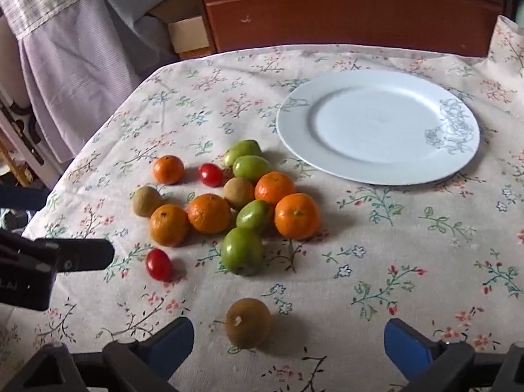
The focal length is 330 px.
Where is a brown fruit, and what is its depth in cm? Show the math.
Pixel: (247, 317)
Edge pixels: (248, 298), (248, 348)
Span in pixels = 348 − 298 = 50 px
Actual span ≈ 2.9 cm
Distance from the camera = focal length × actual span ÷ span in pixels = 330 × 2.9 ÷ 50 = 19.1 cm
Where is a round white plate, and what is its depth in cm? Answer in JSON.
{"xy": [377, 127], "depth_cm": 31.0}
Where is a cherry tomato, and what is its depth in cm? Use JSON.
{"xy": [160, 268], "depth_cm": 22.9}
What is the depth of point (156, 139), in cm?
36.1
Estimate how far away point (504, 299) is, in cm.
18.8
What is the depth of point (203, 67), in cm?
46.3
